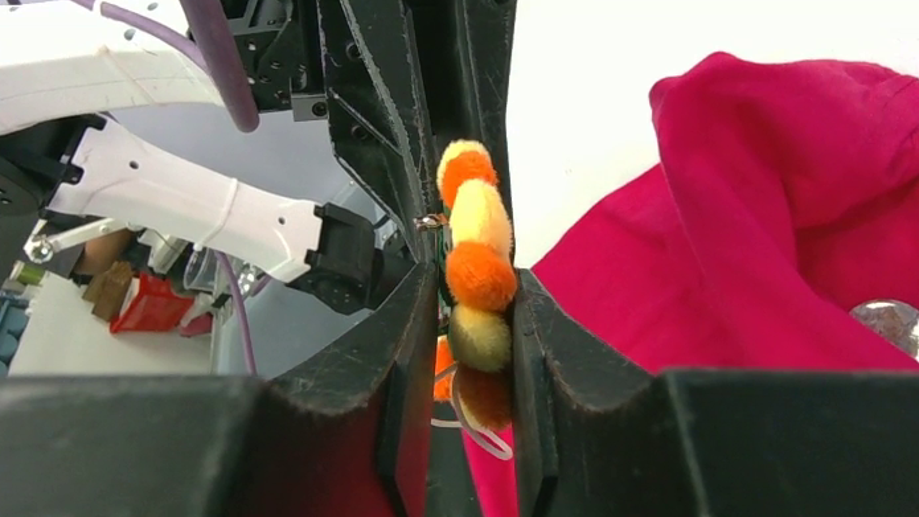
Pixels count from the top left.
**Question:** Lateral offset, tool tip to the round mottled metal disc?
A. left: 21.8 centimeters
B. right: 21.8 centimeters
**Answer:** B

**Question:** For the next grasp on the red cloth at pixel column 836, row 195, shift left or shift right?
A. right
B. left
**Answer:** A

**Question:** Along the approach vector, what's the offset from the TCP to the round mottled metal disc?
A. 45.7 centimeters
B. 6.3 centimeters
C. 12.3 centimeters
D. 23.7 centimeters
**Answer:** B

